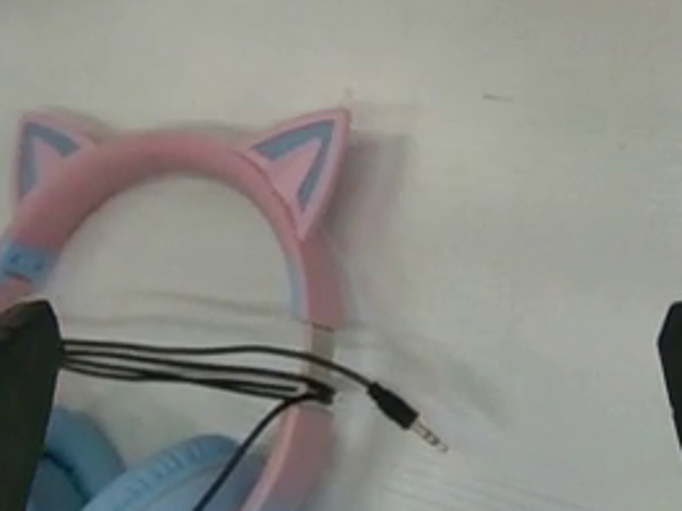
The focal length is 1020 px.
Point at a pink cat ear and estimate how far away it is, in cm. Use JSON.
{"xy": [302, 151], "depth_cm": 39.0}
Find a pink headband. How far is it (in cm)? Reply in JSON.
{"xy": [73, 169], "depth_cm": 44.4}
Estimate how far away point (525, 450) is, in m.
0.367
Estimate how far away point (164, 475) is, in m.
0.353
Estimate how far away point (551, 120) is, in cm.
37.9
